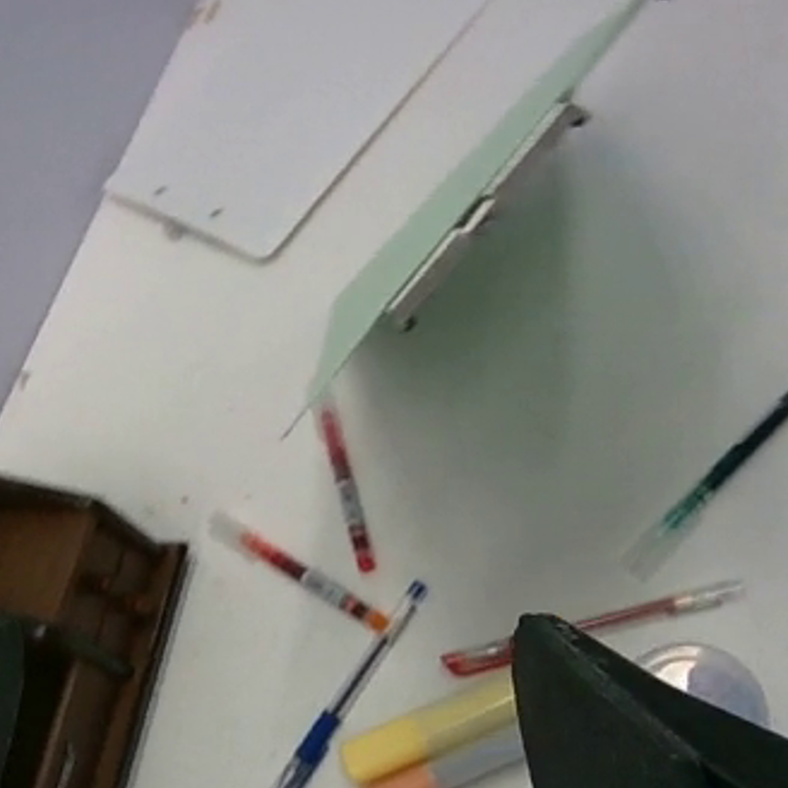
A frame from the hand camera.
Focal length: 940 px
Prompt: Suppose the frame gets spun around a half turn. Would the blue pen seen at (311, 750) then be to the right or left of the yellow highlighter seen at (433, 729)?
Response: right

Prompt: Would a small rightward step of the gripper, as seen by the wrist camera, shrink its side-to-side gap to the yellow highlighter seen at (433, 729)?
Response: yes

